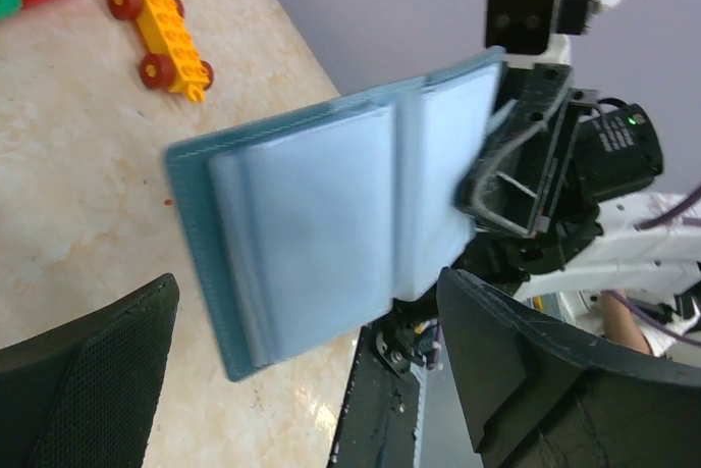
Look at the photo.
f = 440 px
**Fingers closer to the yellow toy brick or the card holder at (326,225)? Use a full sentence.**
Of the card holder at (326,225) and the yellow toy brick, the one the claw is nearest to is the card holder.

